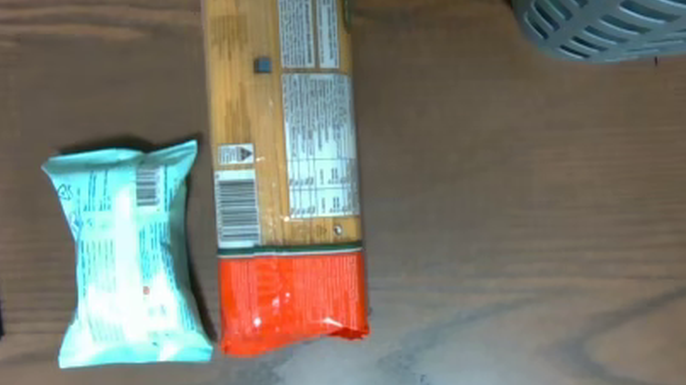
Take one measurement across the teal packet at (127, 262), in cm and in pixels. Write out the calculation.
Real size ≈ 12.2 cm
Edges: (119, 149), (135, 361)
Size in the image = √((135 - 119)² + (361 - 149)²) = 213 px
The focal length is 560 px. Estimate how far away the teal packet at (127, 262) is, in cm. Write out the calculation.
Distance = focal length × real size / size in the image = 560 × 12.2 / 213 = 32.1 cm
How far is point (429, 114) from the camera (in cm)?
34.5
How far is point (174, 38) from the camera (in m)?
0.333
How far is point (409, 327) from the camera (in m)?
0.351
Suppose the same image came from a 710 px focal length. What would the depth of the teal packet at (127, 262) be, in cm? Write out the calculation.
Distance = focal length × real size / size in the image = 710 × 12.2 / 213 = 40.7 cm
